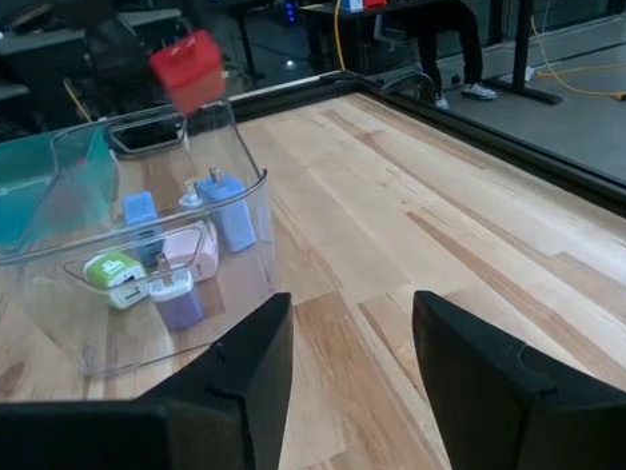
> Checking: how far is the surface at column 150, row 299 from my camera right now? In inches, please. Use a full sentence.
The estimated depth of the surface at column 150, row 299 from the camera is 10.9 inches.
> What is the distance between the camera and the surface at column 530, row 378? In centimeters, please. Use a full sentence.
The z-distance from the camera to the surface at column 530, row 378 is 6.4 centimeters.
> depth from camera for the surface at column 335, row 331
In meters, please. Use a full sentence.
In this image, the depth of the surface at column 335, row 331 is roughly 0.294 meters.
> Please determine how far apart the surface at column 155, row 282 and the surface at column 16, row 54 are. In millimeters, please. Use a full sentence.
The distance separating the surface at column 155, row 282 and the surface at column 16, row 54 is roughly 1088 millimeters.
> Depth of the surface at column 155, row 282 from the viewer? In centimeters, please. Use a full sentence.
Measured from the camera, the surface at column 155, row 282 is 27.2 centimeters away.
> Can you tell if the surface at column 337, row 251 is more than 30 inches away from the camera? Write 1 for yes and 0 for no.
0
